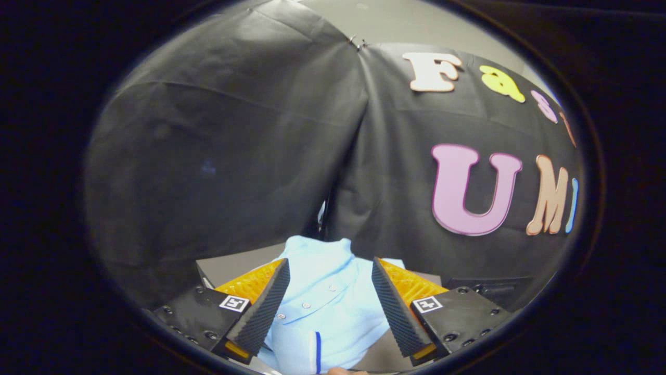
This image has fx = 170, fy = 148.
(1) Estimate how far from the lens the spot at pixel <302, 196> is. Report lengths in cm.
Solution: Approx. 42.0 cm
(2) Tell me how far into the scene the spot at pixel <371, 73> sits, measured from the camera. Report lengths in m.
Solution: Approx. 0.533 m
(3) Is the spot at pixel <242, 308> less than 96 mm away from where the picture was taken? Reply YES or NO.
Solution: YES
